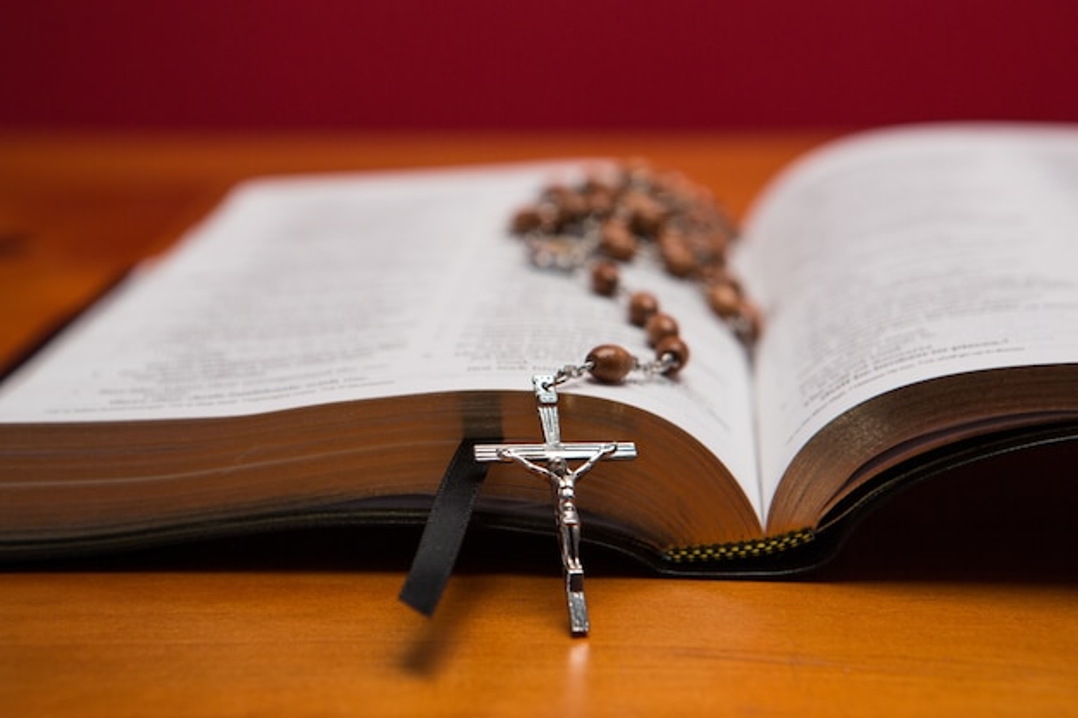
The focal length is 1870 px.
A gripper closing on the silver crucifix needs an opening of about three centimetres.
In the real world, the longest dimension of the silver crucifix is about five centimetres.
